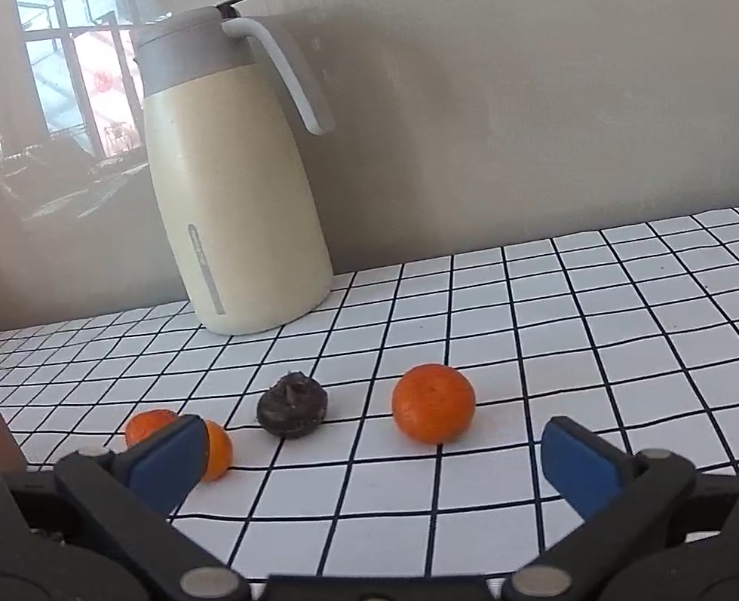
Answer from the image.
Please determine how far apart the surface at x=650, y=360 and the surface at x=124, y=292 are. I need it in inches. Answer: 23.3in
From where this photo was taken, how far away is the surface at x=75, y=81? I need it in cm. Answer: 55.6cm
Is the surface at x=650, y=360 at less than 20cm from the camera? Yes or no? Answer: no
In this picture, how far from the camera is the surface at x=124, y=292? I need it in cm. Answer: 65.7cm
